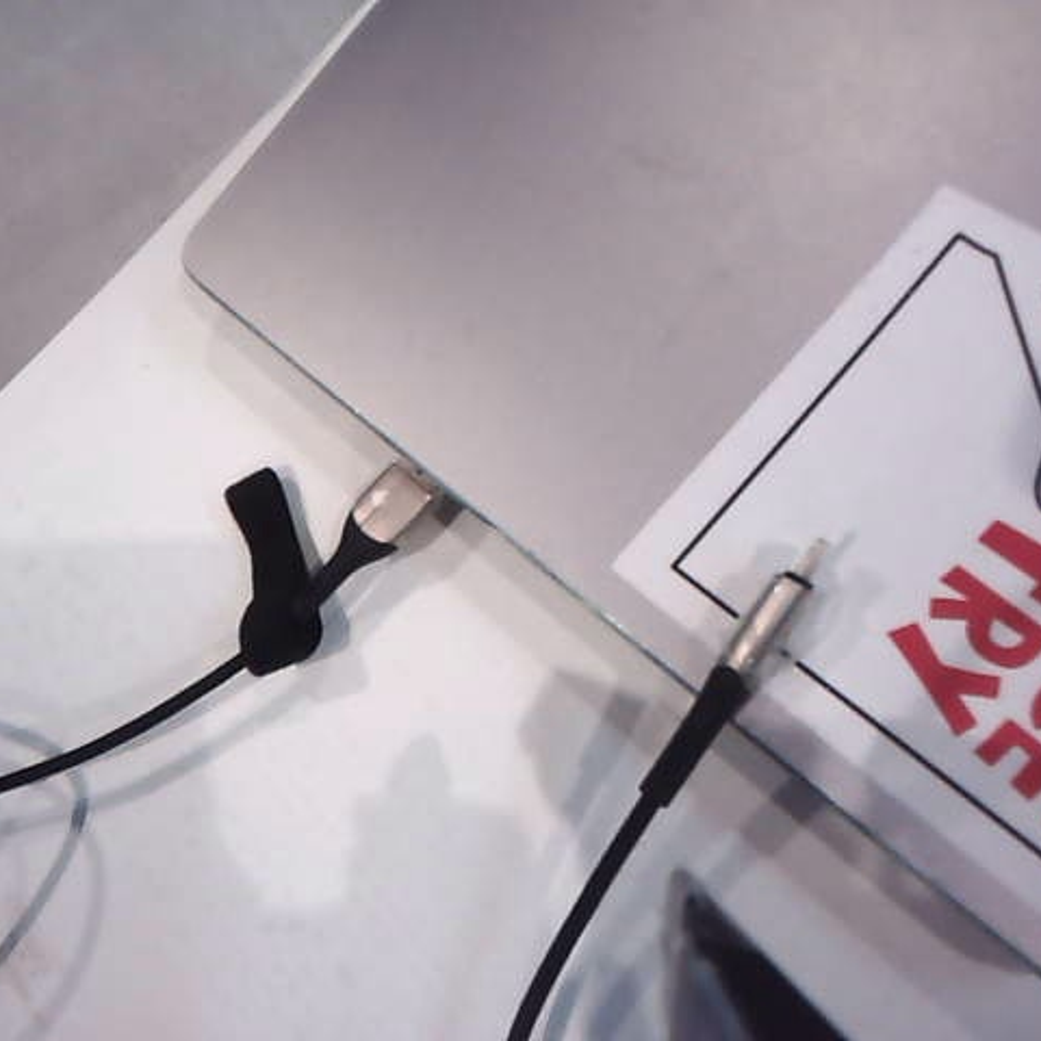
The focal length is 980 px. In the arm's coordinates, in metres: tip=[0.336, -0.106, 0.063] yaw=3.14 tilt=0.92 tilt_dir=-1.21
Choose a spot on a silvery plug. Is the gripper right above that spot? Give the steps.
Silvery plug: at (395, 510)
Where the gripper would land: (576, 899)
Gap right in the picture ≈ -0.031 m
Gap up in the picture ≈ 0.075 m
Picture right, in the arm's axes = (cos(yaw), sin(yaw)) = (cos(3.14), sin(3.14)) = (-1.000, 0.002)
Picture up, in the arm's axes = (-sin(yaw), cos(yaw)) = (-0.002, -1.000)
Move = gap right · picture right + gap up · picture up = -0.031 · (-1.000, 0.002) + 0.075 · (-0.002, -1.000) = (0.031, -0.075) m
Goal = tip + move = (0.336, -0.106) + (0.031, -0.075) = (0.367, -0.181) m
Distance to move = √(0.031² + (-0.075)²) = 0.081 m
Lined up (within 0.02 m)? 0.081 ≥ 0.02, so no
